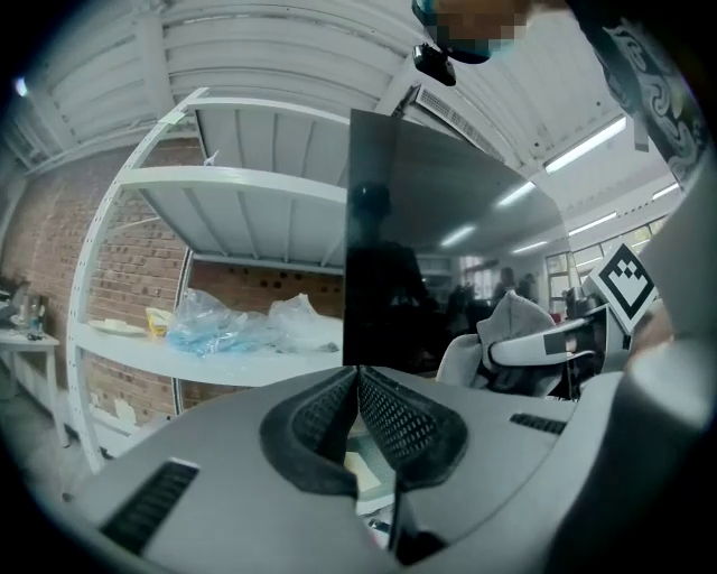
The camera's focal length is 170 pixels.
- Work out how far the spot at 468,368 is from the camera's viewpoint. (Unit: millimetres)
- 156 mm
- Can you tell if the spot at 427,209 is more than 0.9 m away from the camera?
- Nope
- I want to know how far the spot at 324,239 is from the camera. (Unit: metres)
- 0.692 m
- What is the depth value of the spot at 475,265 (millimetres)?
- 380 mm
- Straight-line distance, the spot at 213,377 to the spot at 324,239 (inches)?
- 23.6 in
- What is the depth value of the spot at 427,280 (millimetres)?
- 340 mm
